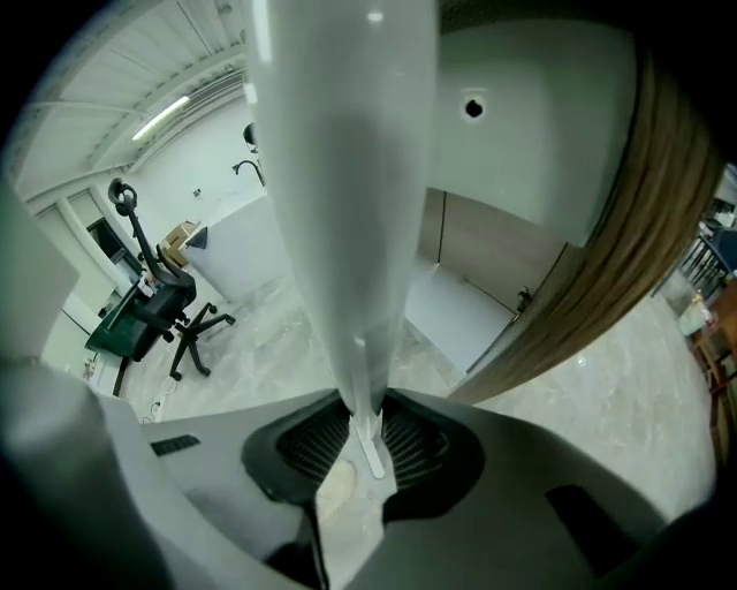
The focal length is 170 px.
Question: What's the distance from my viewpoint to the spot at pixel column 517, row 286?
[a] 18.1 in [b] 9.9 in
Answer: [a] 18.1 in

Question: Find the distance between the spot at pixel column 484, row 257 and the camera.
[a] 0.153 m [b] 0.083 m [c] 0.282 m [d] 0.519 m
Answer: [d] 0.519 m

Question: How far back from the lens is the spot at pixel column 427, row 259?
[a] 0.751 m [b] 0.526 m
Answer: [a] 0.751 m

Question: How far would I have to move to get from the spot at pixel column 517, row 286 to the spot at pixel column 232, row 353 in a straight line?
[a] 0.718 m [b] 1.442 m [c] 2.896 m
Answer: [b] 1.442 m

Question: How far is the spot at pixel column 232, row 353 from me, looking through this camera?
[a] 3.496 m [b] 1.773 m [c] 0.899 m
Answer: [c] 0.899 m

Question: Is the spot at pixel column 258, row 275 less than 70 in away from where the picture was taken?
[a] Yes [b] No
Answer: [a] Yes

